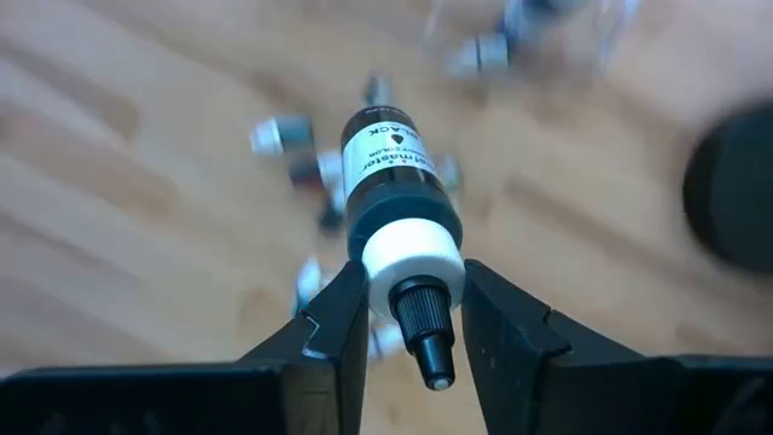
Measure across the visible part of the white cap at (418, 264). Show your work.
Real size ≈ 2.4 cm
Edges: (368, 273), (460, 258)
Size in the image = √((460 - 368)² + (273 - 258)²) = 93 px
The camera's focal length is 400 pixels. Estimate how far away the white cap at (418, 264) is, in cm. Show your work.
Distance from the camera = focal length × real size / size in the image = 400 × 2.4 / 93 = 10.3 cm
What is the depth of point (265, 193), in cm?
31.8
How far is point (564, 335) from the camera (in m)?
0.065
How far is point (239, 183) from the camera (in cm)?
31.8
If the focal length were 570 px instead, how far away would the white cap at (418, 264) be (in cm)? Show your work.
Distance from the camera = focal length × real size / size in the image = 570 × 2.4 / 93 = 14.7 cm
